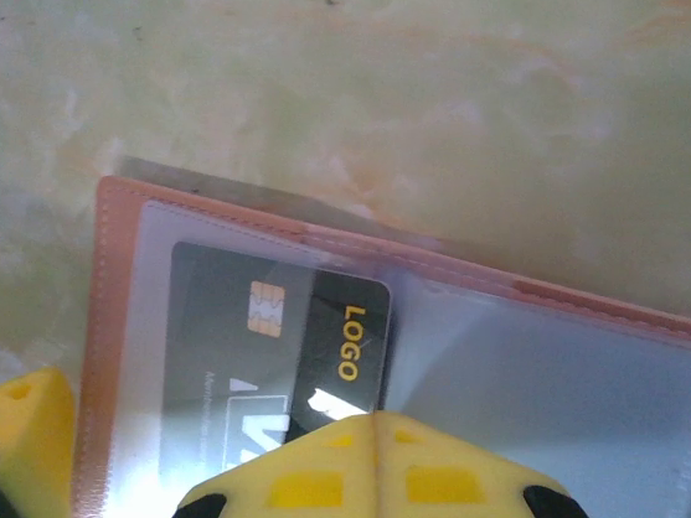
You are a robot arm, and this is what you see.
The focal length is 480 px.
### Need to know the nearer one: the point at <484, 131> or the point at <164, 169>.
the point at <484, 131>

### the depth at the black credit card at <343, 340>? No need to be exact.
about 10 centimeters

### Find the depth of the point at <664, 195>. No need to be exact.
about 8 centimeters

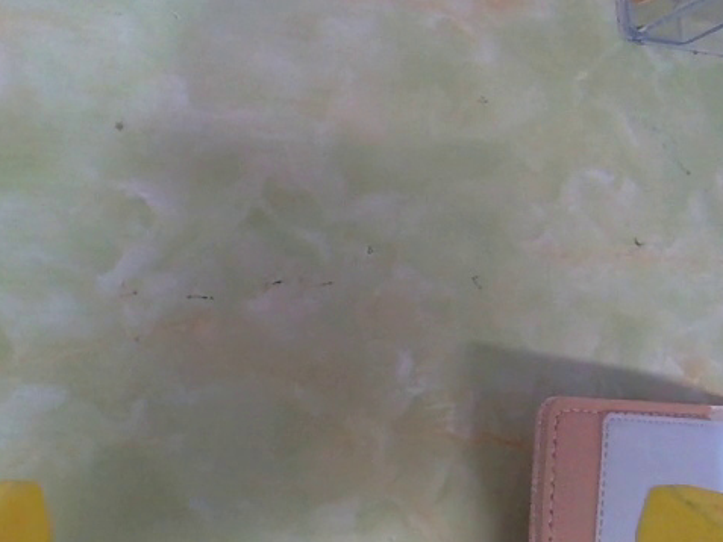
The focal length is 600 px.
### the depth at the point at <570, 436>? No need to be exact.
about 14 centimeters

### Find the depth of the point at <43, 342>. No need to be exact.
about 11 centimeters

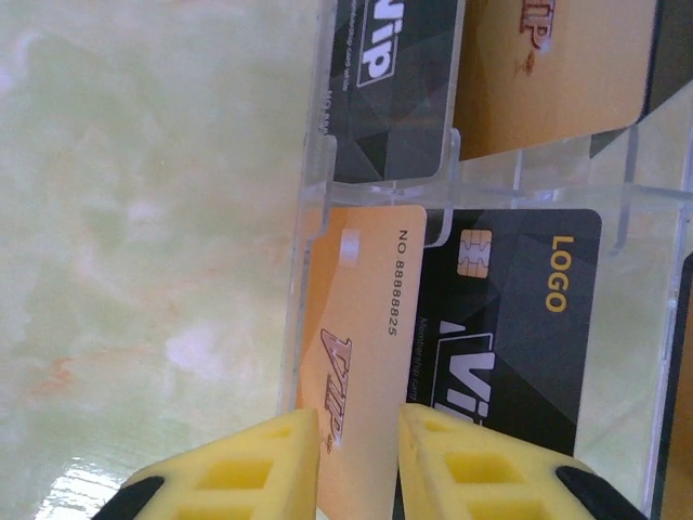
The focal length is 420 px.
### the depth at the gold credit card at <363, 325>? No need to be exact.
about 11 centimeters

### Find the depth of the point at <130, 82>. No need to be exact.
about 13 centimeters

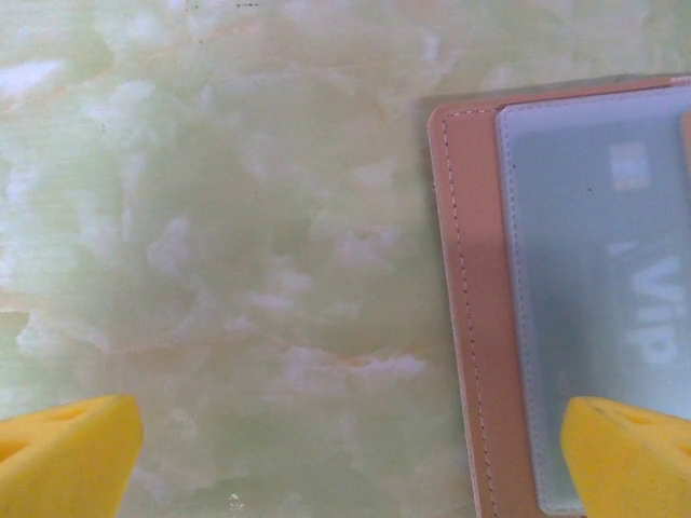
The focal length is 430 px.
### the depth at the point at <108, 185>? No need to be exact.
about 11 centimeters

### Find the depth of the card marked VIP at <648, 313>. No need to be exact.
about 10 centimeters

